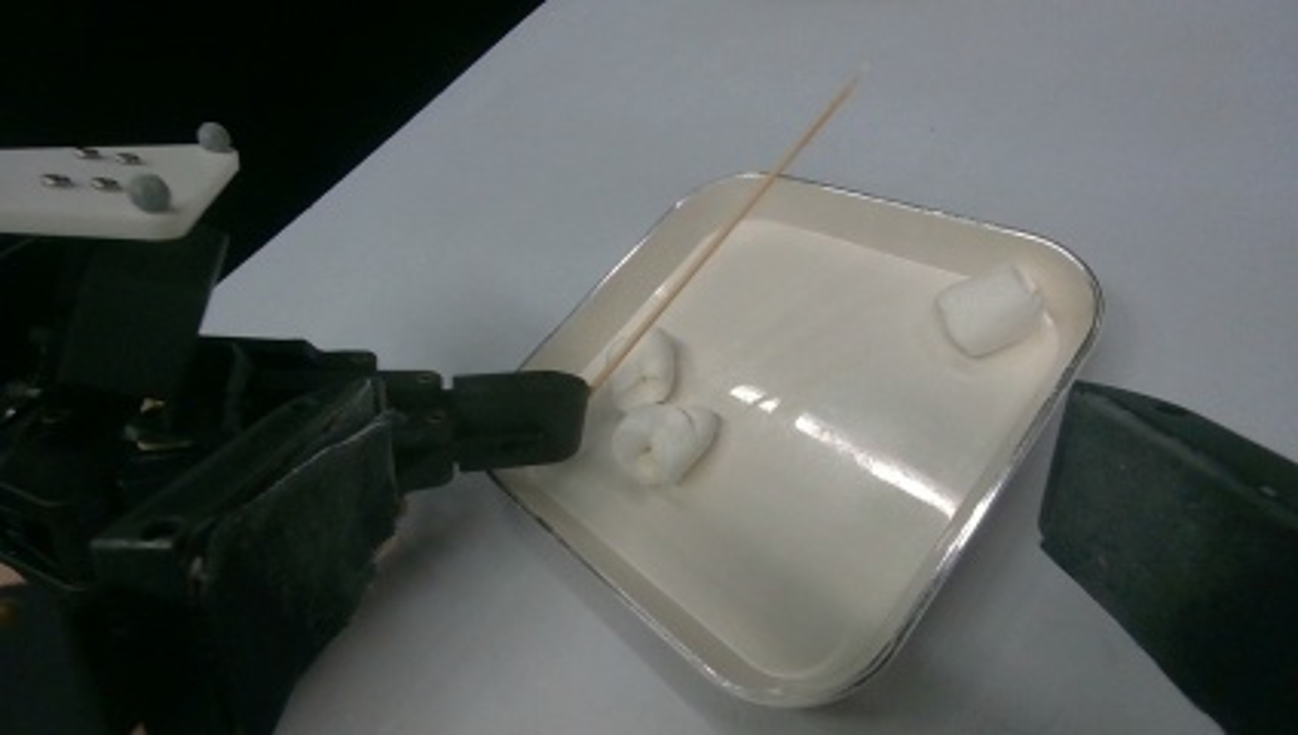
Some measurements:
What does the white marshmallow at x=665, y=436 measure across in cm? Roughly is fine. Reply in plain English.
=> Around 3cm across.
